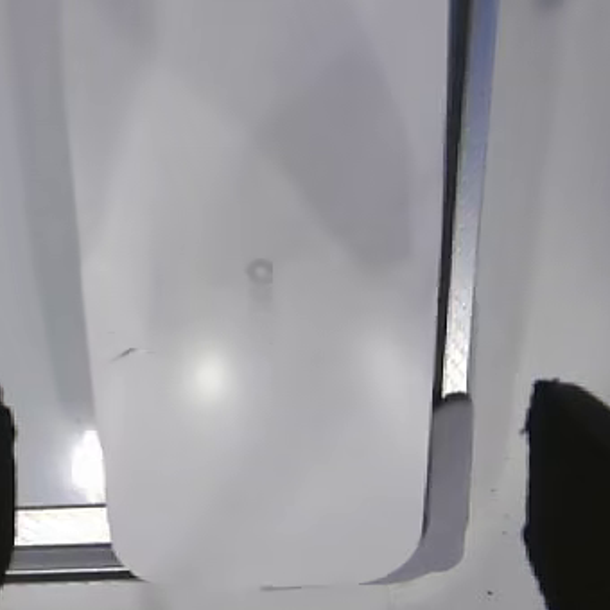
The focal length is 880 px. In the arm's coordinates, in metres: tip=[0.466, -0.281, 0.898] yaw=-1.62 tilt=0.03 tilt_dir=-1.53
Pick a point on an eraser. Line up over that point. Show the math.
Eraser: at (259, 234)
Spot straight below the gripper: (256, 308)
Offset right in the image ≈ 0.000 m
Offset up in the image ≈ 0.013 m
Image right, in the arm's axes = (cos(yaw), sin(yaw)) = (cos(-1.62), sin(-1.62)) = (-0.049, -0.999)
Image up, in the arm's axes = (-sin(yaw), cos(yaw)) = (0.999, -0.049)
Move = offset right × image right + offset up × image up = 0.000 × (-0.049, -0.999) + 0.013 × (0.999, -0.049) = (0.013, -0.001) m
Goal = tip + move = (0.466, -0.281) + (0.013, -0.001) = (0.479, -0.282) m
Distance to move = √(0.013² + (-0.001)²) = 0.013 m
Lined up before the move (within 0.02 m)? 0.013 < 0.02, so yes
